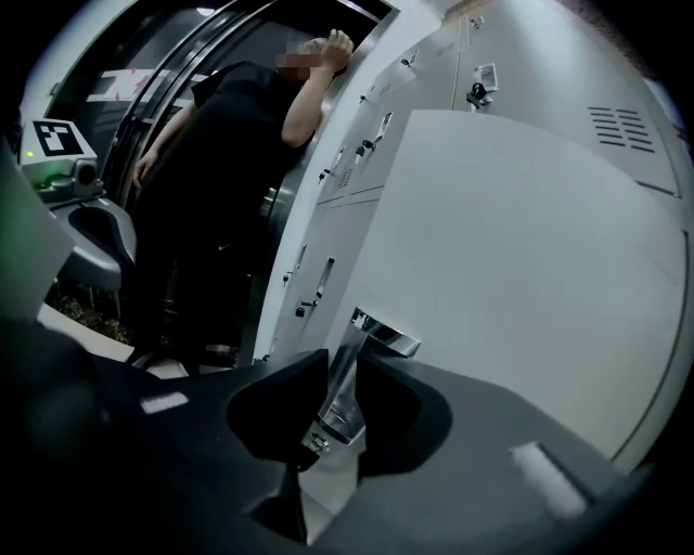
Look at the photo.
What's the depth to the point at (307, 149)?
Roughly 60.7 cm.
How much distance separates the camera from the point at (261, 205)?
Roughly 61.1 cm.
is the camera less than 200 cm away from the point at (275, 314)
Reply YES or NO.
YES.
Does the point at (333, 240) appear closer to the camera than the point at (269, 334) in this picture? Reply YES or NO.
YES.
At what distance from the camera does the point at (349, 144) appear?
Roughly 53.7 cm.
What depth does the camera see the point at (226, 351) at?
Roughly 75.8 cm.
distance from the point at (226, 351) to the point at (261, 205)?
Roughly 81.7 cm.
